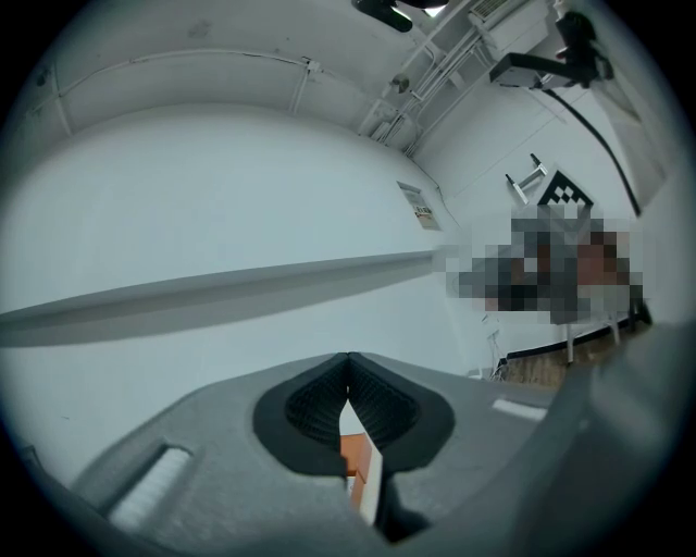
Going by depth from the camera, is the notice @ column 420, row 205 the nearer one relative to the grey ledge @ column 216, row 283? Return JSON.
Answer: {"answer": false}
Find the depth of the spot at pixel column 360, row 243. Answer in mm. No need to be exact. Return JSON.
Answer: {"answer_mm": 802}
How far is the white wall @ column 216, row 185 from me, looking through this camera, in mm? No need to be exact. Return JSON.
Answer: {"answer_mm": 546}
